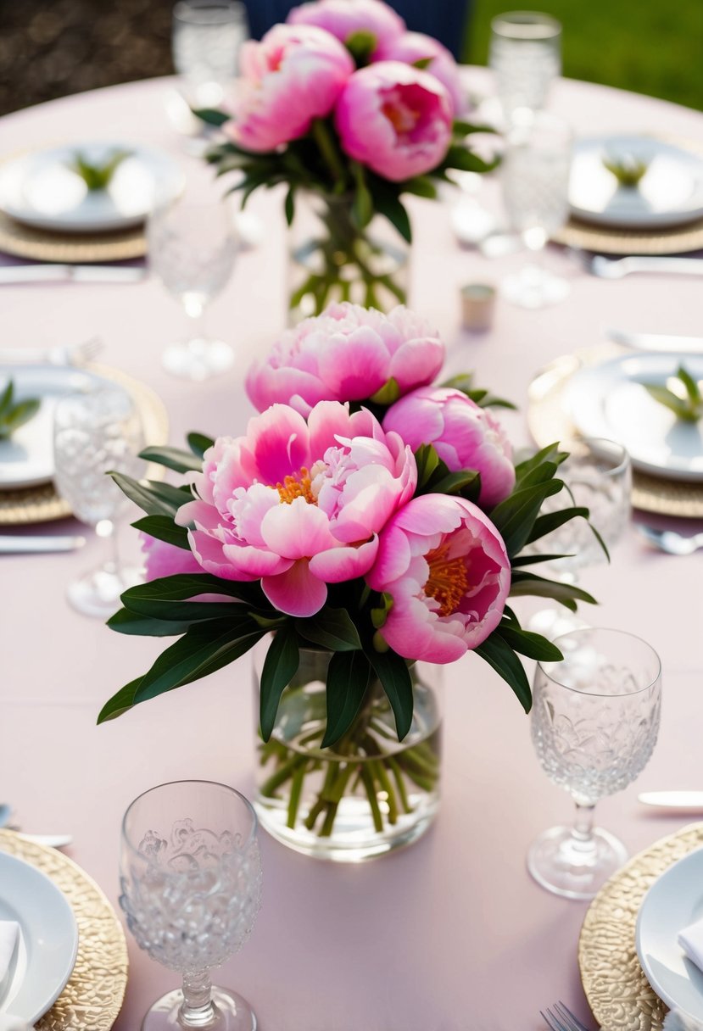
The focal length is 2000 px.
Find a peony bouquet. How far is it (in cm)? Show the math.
Pixel: (347, 543)
Edge pixels: (264, 757), (441, 344)
Apparent span = √((441 − 264)² + (757 − 344)²) = 449 px
Actual span ≈ 25.0 cm
Distance from the camera = focal length × actual span ÷ apparent span = 2000 × 25.0 ÷ 449 = 111.4 cm
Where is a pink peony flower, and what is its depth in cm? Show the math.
Pixel: (298, 502)
Edge pixels: (197, 558), (403, 444)
Apparent span = √((403 − 197)² + (558 − 444)²) = 235 px
Actual span ≈ 12.7 cm
Distance from the camera = focal length × actual span ÷ apparent span = 2000 × 12.7 ÷ 235 = 108.1 cm
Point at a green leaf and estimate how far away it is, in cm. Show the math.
Pixel: (192, 590)
Edge pixels: (124, 592), (261, 590)
Apparent span = √((261 − 124)² + (592 − 590)²) = 137 px
Actual span ≈ 7.7 cm
Distance from the camera = focal length × actual span ÷ apparent span = 2000 × 7.7 ÷ 137 = 112.4 cm
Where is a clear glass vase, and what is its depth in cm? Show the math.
Pixel: (348, 772)
Edge pixels: (258, 783), (439, 754)
Apparent span = √((439 − 258)² + (783 − 754)²) = 183 px
Actual span ≈ 11.5 cm
Distance from the camera = focal length × actual span ÷ apparent span = 2000 × 11.5 ÷ 183 = 125.7 cm
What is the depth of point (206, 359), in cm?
176.9
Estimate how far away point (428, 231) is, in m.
2.052
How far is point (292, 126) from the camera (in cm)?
160.0
